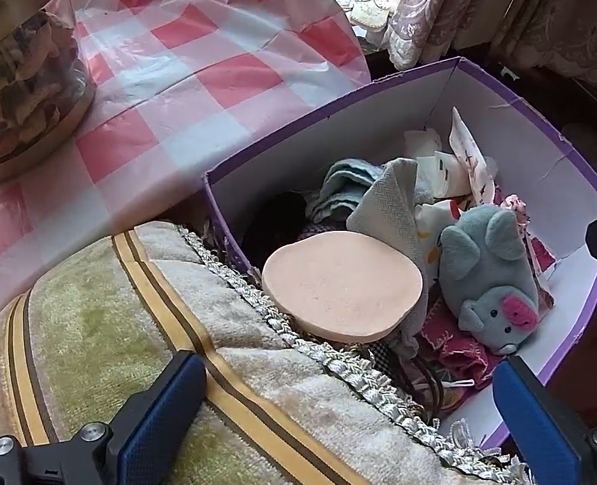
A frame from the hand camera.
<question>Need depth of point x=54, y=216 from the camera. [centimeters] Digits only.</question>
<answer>21.6</answer>
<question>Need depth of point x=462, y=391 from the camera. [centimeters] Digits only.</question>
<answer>25.6</answer>
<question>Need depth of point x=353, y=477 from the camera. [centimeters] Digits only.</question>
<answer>8.1</answer>
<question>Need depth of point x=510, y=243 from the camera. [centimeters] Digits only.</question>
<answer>23.3</answer>
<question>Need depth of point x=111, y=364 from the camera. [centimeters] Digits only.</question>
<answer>10.6</answer>
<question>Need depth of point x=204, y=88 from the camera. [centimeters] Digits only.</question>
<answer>27.7</answer>
